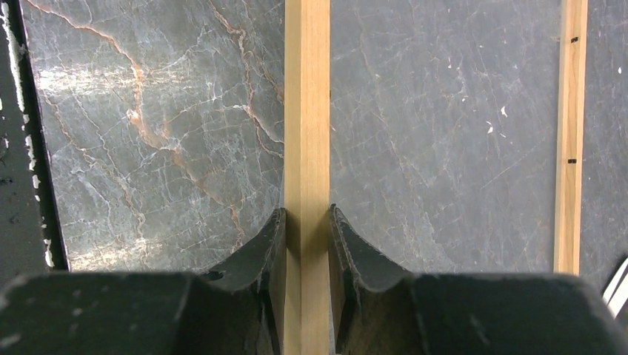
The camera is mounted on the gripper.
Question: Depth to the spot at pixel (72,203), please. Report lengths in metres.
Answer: ~0.172 m

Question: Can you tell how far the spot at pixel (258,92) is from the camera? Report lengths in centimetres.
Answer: ~20.9 cm

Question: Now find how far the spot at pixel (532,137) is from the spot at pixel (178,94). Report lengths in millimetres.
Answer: ~323 mm

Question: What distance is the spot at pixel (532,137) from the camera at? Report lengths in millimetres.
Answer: ~315 mm

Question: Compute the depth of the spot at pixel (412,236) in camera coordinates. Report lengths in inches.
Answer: ~10.3 in

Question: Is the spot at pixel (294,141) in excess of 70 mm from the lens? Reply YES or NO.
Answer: YES

